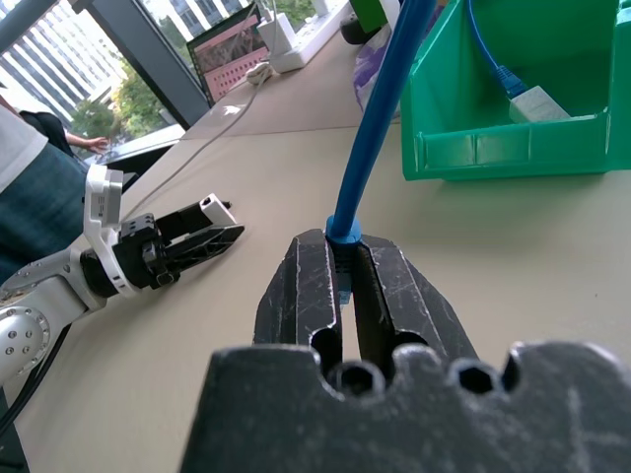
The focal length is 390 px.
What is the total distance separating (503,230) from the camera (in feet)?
0.75

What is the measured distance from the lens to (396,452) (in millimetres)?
44

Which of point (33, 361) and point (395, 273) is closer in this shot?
point (395, 273)

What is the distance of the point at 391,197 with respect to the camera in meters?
0.29

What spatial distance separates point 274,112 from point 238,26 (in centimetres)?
49.3

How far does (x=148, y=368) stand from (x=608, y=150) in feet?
1.08

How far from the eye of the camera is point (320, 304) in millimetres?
69

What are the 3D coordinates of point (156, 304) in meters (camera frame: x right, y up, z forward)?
(-0.142, -0.063, 0.357)

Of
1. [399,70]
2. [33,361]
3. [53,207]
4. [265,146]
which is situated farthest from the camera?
[53,207]

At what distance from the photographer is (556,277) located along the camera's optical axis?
19.3cm

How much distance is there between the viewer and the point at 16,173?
0.83 metres

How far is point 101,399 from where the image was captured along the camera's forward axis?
0.977 ft

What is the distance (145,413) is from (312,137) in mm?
309

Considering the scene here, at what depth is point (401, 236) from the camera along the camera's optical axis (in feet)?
0.86

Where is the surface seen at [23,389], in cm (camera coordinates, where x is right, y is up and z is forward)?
(-26.2, -14.0, 34.9)

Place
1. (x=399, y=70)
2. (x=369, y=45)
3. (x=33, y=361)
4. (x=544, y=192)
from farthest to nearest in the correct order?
(x=369, y=45)
(x=33, y=361)
(x=544, y=192)
(x=399, y=70)

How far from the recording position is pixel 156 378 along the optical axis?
282mm

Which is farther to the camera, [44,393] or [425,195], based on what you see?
[44,393]

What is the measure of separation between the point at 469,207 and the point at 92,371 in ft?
1.10

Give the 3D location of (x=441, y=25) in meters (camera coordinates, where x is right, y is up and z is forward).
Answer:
(0.092, 0.148, 0.268)

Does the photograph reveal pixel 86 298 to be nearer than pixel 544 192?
No

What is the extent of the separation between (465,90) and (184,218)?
0.27 meters

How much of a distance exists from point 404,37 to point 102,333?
0.40 m
